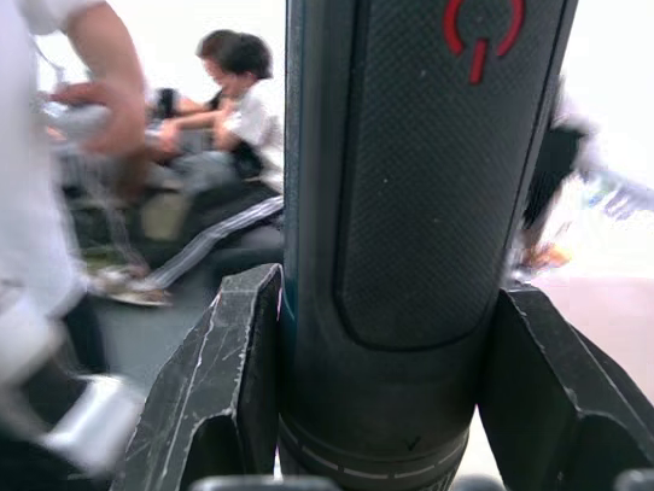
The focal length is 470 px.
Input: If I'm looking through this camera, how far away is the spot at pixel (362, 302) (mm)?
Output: 65
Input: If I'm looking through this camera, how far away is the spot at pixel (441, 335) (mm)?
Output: 70
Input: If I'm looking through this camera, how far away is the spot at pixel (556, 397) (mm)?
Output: 61
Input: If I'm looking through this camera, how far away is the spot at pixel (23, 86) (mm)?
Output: 539
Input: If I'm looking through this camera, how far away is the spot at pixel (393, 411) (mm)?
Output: 75
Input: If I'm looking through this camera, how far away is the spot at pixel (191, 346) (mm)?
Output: 68
